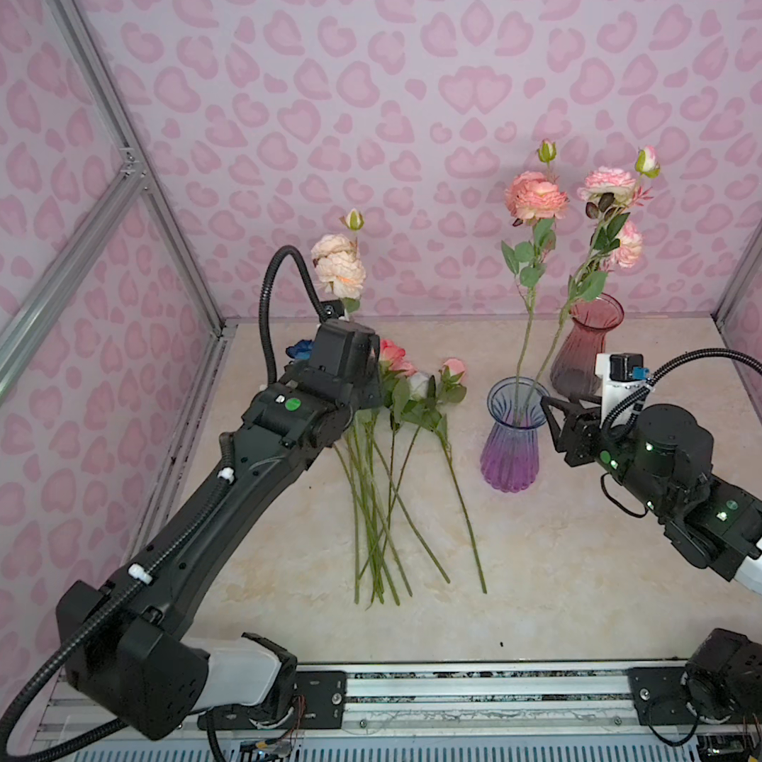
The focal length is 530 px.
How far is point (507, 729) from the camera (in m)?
0.727
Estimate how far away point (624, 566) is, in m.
0.872
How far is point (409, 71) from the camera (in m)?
0.867
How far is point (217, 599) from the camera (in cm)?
84.2
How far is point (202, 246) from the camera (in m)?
1.108
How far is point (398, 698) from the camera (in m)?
0.764
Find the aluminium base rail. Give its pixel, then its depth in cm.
(413, 703), 76.4 cm
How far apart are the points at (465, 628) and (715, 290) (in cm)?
91.6
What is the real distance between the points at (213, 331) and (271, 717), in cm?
86.1
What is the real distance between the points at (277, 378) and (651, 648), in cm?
67.9
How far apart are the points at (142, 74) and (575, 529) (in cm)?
104.0
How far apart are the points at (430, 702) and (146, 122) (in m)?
1.042
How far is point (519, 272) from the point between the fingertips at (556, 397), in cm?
18.8
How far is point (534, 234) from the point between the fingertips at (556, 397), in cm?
23.4
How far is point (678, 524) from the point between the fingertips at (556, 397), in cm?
23.7
